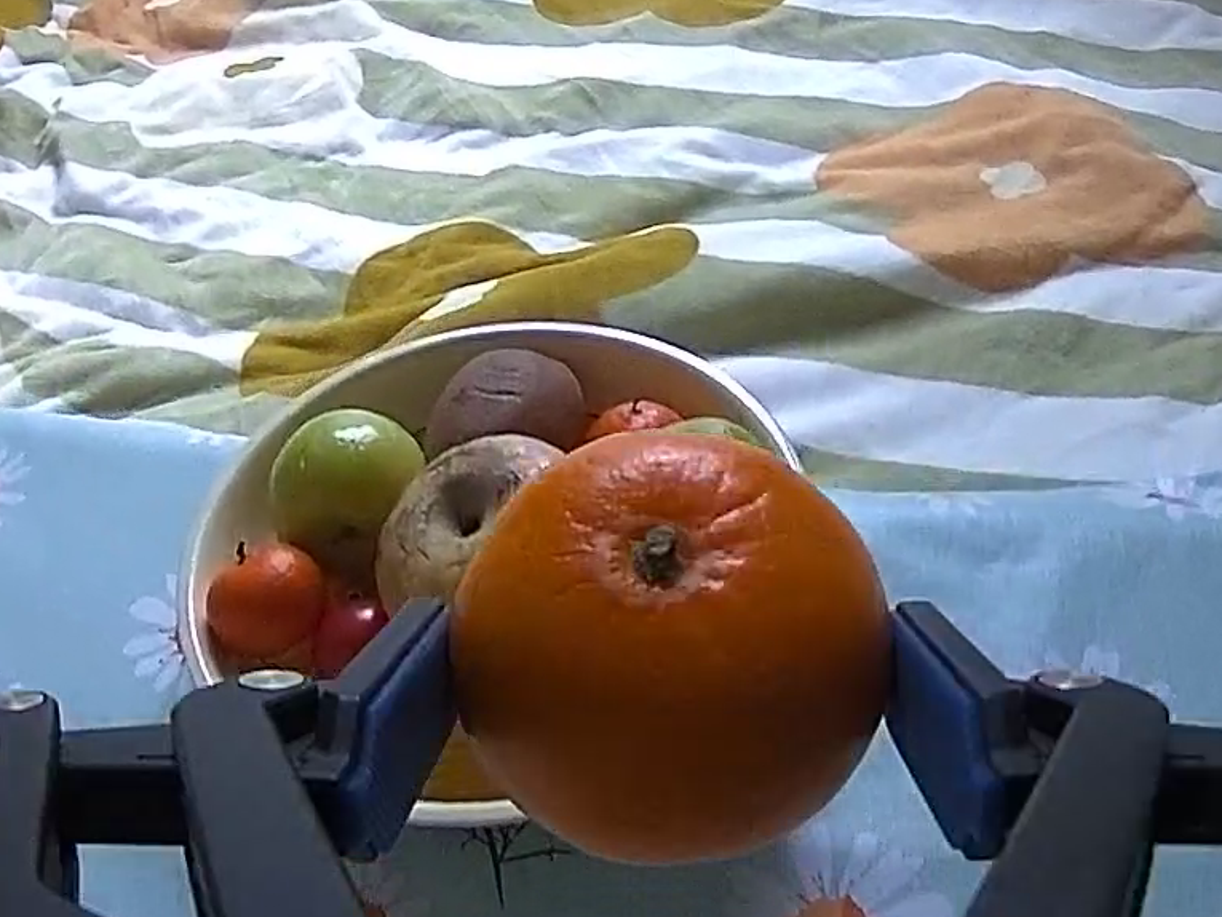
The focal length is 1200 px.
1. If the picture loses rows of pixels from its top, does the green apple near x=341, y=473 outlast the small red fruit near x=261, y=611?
no
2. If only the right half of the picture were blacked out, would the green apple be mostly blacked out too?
no
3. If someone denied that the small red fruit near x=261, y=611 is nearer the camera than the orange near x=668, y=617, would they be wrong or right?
right
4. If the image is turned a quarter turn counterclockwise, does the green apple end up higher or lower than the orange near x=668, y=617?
lower
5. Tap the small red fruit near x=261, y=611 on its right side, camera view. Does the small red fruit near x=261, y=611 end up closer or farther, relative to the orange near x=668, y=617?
farther
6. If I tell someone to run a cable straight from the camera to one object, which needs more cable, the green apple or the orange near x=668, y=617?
the green apple
